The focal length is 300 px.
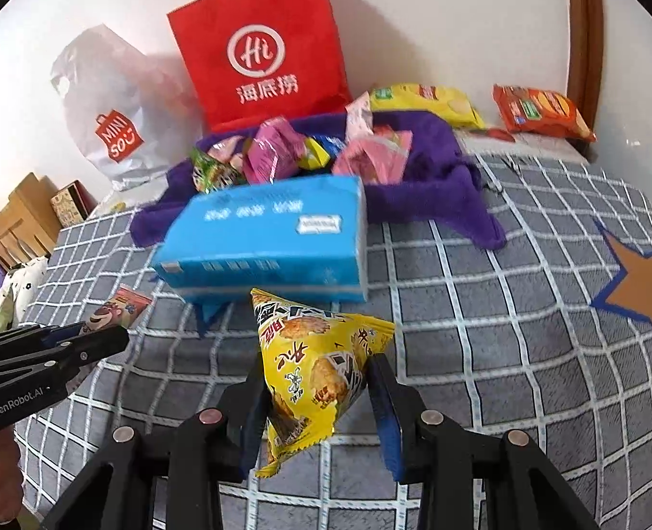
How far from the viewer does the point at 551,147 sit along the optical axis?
0.337 metres

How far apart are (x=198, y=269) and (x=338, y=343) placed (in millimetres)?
136

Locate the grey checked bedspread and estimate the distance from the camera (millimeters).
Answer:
(484, 334), 173 millimeters

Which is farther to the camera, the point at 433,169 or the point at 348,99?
the point at 348,99

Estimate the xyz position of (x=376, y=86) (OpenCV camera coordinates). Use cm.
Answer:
(8.7, -31.1, 43.9)

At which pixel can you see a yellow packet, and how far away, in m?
(426, 101), 0.382 m

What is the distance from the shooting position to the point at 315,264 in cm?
17.8

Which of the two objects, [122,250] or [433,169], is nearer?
[433,169]

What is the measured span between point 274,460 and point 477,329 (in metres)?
0.151

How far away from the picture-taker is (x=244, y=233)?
193 millimetres

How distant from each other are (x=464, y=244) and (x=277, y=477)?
0.220m

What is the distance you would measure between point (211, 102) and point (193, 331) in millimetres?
372

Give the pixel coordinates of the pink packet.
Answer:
[121, 310]

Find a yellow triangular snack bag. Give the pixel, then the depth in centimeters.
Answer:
(311, 367), 9.0 centimeters

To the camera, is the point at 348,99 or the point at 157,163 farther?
the point at 157,163

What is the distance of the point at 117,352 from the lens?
0.493ft

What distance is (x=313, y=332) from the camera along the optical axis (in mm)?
100

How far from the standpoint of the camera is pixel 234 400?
3.24 inches

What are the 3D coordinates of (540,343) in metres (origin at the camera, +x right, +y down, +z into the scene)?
(0.147, 0.050, 0.157)

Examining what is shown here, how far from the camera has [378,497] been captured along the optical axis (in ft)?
0.393

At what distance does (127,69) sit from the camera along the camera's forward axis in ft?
1.008

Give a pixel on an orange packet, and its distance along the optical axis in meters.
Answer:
[541, 111], 0.349 meters
